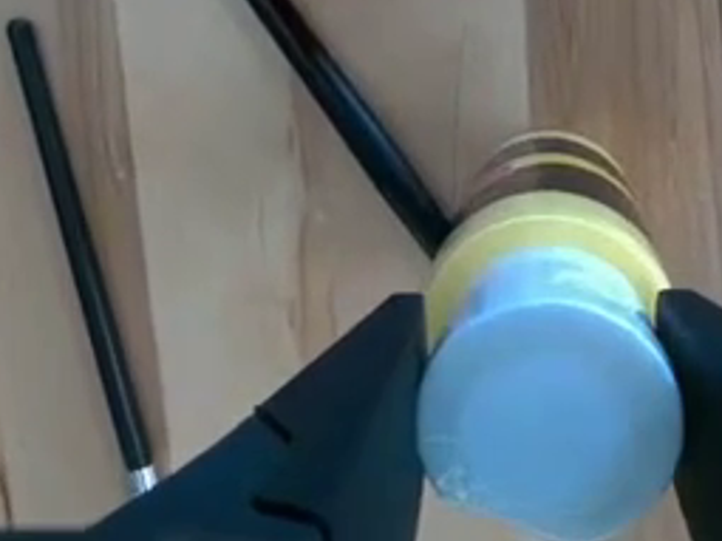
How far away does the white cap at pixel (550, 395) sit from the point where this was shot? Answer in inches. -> about 3.5 inches
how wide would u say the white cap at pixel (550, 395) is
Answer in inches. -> about 1.0 inches
